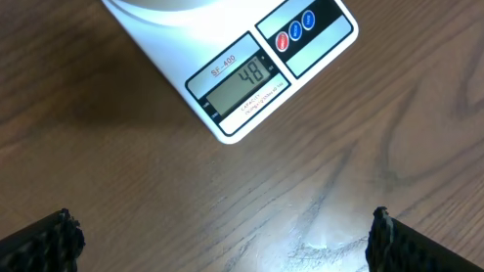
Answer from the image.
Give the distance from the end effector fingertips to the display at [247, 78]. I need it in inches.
6.8 in
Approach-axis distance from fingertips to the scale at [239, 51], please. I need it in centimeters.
17.9 cm
